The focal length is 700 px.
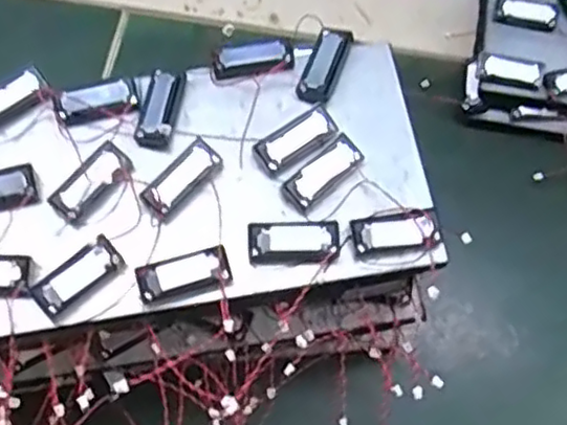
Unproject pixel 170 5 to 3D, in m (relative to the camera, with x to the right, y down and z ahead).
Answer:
(-0.054, -0.099, 0.333)

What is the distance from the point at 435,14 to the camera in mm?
340

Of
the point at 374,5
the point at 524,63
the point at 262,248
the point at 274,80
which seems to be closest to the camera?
the point at 262,248

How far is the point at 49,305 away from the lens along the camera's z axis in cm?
20.1

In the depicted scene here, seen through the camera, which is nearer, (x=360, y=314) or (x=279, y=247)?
(x=279, y=247)

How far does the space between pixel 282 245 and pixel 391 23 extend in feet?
0.557

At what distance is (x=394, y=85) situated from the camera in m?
0.239

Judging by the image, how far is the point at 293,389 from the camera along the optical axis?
26.4 centimetres

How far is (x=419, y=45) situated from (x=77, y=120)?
0.582 ft

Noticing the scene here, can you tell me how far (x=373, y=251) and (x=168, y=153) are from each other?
0.073 m

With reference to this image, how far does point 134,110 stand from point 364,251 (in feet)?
0.287

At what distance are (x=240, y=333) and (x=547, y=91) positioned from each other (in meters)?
0.170

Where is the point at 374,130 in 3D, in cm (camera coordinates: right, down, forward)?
(3.0, -2.7, 23.1)

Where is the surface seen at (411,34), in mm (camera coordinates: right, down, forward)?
(61, -85, 335)

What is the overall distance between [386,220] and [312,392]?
0.086 m

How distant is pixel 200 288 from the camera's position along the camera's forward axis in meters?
0.207

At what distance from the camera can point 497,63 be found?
30.2 cm

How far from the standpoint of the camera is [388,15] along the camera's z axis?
1.113 ft

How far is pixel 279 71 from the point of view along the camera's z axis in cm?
23.5

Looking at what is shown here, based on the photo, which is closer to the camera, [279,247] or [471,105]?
[279,247]

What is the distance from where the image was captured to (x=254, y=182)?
0.221 m

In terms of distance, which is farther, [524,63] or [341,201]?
[524,63]

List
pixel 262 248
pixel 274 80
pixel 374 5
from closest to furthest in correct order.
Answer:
pixel 262 248 → pixel 274 80 → pixel 374 5
